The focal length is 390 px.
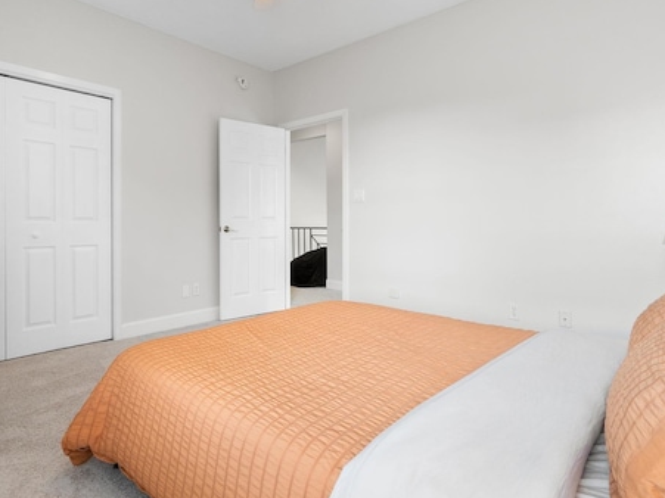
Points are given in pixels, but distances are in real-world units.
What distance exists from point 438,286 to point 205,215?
2.27 meters

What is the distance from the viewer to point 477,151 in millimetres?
3241

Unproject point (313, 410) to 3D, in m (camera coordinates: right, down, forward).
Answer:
(-0.06, 0.41, 1.03)

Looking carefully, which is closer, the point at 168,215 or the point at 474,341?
the point at 474,341

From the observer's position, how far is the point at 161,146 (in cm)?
341

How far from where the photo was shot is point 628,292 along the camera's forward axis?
2.76m

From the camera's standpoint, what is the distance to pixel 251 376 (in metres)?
1.22

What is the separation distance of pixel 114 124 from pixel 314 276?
12.6 feet

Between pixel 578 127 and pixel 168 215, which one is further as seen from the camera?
pixel 168 215

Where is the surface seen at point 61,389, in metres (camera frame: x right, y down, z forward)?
(-1.62, 0.84, 2.21)

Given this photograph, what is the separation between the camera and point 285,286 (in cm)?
449

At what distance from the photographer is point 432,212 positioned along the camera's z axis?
11.4 ft

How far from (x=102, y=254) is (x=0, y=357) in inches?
39.0

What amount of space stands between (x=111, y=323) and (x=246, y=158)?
2.06 metres

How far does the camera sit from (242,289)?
407 centimetres

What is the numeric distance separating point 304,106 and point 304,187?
165 inches

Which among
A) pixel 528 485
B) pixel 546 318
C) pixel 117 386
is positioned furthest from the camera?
pixel 546 318

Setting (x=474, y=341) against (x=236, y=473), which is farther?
(x=474, y=341)

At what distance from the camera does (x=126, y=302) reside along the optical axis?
3.24 m

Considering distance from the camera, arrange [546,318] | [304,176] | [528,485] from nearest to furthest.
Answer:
1. [528,485]
2. [546,318]
3. [304,176]

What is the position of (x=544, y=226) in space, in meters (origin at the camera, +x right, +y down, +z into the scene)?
(1.46, -0.18, 3.00)

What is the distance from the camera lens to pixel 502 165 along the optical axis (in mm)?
3144

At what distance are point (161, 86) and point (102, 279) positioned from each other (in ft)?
5.96
